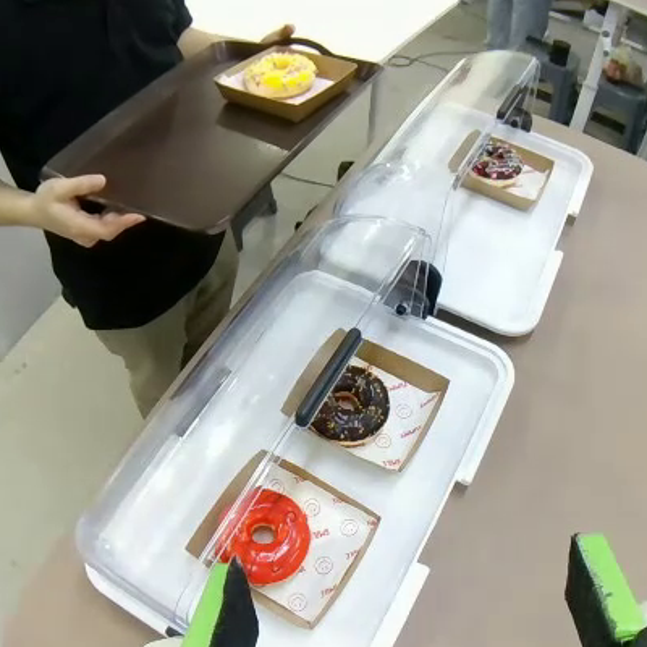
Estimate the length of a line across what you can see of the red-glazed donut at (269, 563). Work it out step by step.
Real size ≈ 7.4 cm
Opposite edges: (237, 526), (306, 555)
Apparent size = sqrt((306 - 237)^2 + (555 - 526)^2) = 75 px
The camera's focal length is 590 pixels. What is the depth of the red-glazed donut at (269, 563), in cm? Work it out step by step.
Depth = focal length * real size / apparent size = 590 * 7.4 / 75 = 58.2 cm
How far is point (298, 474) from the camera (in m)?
0.601
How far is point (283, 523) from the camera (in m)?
0.566
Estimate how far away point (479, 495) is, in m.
0.641
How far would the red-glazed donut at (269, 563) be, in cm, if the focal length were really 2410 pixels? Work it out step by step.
Depth = focal length * real size / apparent size = 2410 * 7.4 / 75 = 237.8 cm
